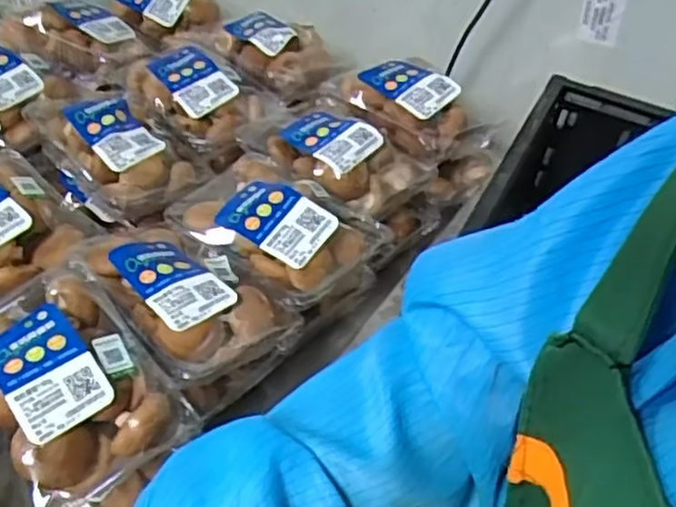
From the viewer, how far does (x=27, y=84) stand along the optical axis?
776 mm

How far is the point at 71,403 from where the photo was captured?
0.47 metres

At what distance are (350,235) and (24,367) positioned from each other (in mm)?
296

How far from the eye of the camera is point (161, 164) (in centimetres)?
68.2

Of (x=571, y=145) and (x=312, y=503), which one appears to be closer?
(x=312, y=503)

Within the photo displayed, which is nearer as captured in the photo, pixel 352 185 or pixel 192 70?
pixel 352 185

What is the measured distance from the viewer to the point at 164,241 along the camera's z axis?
0.61 m

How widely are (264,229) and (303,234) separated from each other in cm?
3.3

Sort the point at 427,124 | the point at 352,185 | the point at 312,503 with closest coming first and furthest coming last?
the point at 312,503
the point at 352,185
the point at 427,124

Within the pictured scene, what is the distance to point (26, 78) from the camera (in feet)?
2.56

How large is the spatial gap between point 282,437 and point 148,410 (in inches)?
7.54

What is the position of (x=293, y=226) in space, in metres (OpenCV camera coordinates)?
(-0.038, -0.023, 0.598)

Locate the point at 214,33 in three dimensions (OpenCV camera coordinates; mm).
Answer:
(-161, -288, 911)

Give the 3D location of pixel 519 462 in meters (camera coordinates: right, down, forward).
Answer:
(0.078, 0.090, 0.308)

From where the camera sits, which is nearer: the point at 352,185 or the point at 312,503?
the point at 312,503

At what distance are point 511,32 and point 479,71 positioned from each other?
65mm

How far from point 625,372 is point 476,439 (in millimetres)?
130

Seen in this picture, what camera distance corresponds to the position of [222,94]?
0.79 m

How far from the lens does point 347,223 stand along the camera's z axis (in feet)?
2.14

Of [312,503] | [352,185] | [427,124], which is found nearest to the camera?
[312,503]

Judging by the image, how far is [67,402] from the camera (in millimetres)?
467

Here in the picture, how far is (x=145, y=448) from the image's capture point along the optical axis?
1.564ft

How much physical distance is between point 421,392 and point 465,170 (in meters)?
0.56
